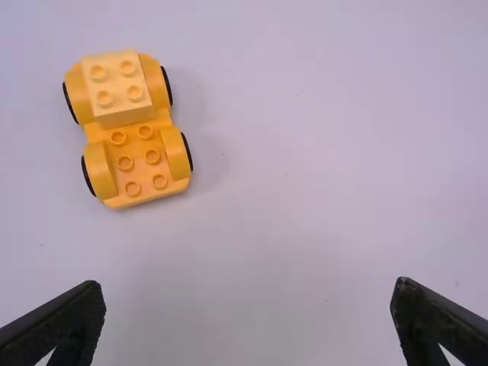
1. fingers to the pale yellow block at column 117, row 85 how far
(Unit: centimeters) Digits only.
13.6
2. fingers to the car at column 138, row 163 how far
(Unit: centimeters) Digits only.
11.4
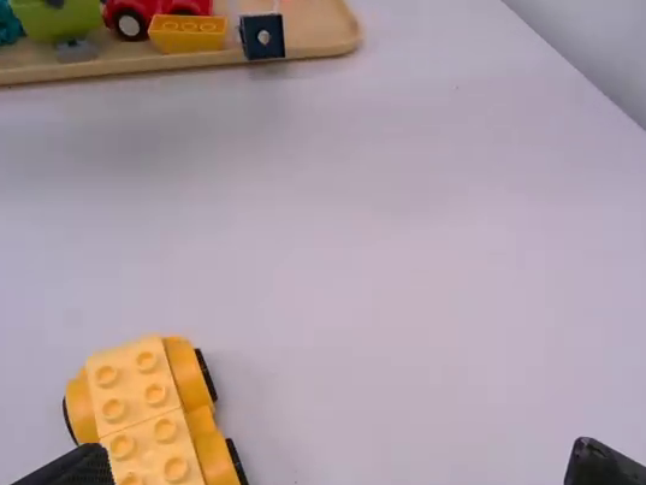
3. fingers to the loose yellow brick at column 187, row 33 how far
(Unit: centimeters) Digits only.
41.5
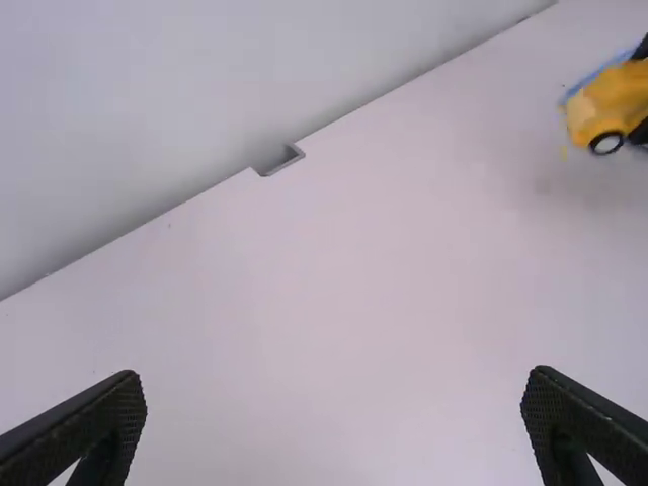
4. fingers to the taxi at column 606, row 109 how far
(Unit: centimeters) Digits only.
36.1
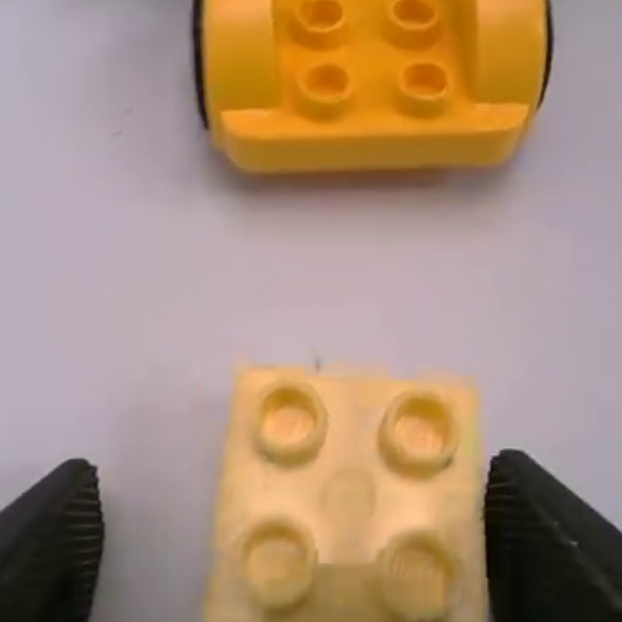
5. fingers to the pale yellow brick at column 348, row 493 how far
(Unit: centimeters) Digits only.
1.4
